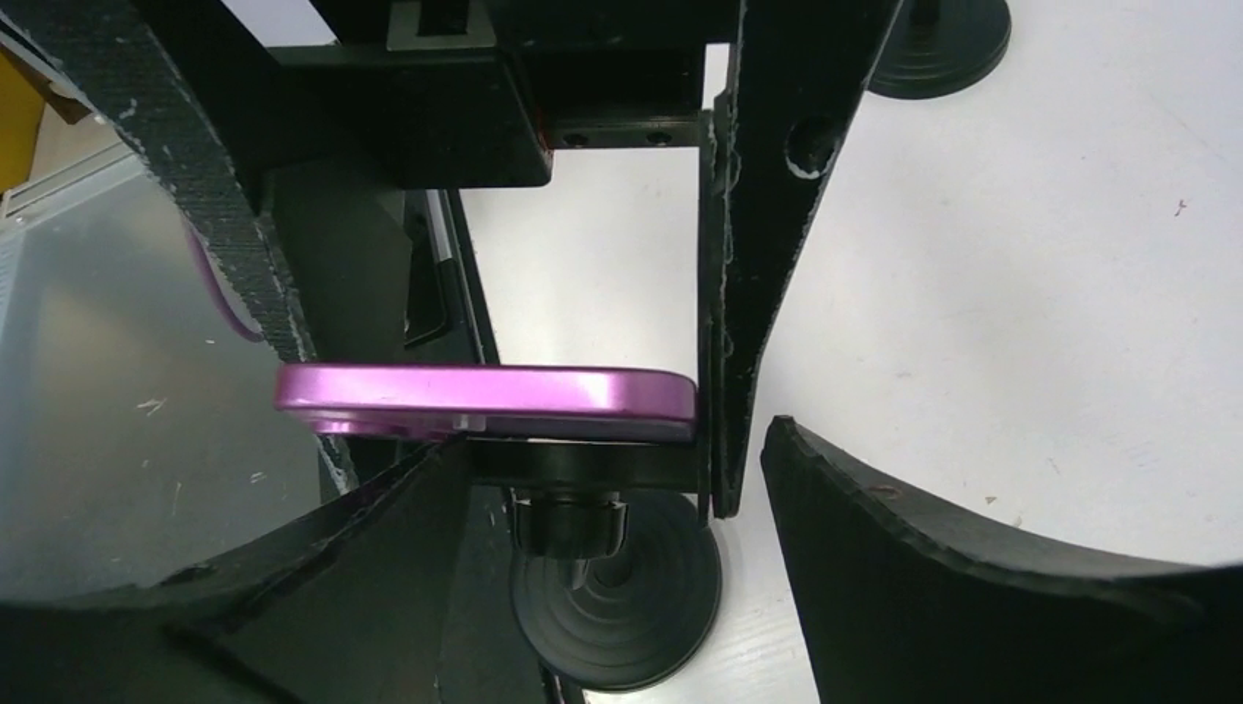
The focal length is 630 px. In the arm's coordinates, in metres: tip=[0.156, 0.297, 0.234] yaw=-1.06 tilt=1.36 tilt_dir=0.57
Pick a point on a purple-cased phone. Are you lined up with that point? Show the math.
Purple-cased phone: pixel (421, 402)
Where the gripper would land if lowered straight down: (728, 570)
Offset right in the picture: about -0.015 m
Offset up in the picture: about -0.015 m (measured in the arm's xy plane; from this camera angle, the point appears above the landing spot)
Picture right, in the arm's axes = (cos(yaw), sin(yaw)) = (cos(-1.06), sin(-1.06)) = (0.489, -0.872)
Picture up, in the arm's axes = (-sin(yaw), cos(yaw)) = (0.872, 0.489)
Move = offset right * picture right + offset up * picture up = -0.015 * (0.489, -0.872) + (-0.015) * (0.872, 0.489) = (-0.020, 0.006) m
Goal = tip + move = (0.156, 0.297) + (-0.020, 0.006) = (0.136, 0.303) m
Distance to move = sqrt((-0.020)^2 + 0.006^2) = 0.021 m
Lined up (within 0.02 m)? 0.021 >= 0.02, so no
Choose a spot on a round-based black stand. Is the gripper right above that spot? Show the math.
Round-based black stand: pixel (614, 631)
Where the gripper would land if lowered straight down: (728, 570)
Offset right in the picture: about -0.062 m
Offset up in the picture: about -0.029 m
Picture right, in the arm's axes = (cos(yaw), sin(yaw)) = (cos(-1.06), sin(-1.06)) = (0.489, -0.872)
Picture up, in the arm's axes = (-sin(yaw), cos(yaw)) = (0.872, 0.489)
Move = offset right * picture right + offset up * picture up = -0.062 * (0.489, -0.872) + (-0.029) * (0.872, 0.489) = (-0.056, 0.040) m
Goal = tip + move = (0.156, 0.297) + (-0.056, 0.040) = (0.100, 0.337) m
Distance to move = sqrt((-0.056)^2 + 0.040^2) = 0.069 m
Lined up (within 0.02 m)? 0.069 >= 0.02, so no
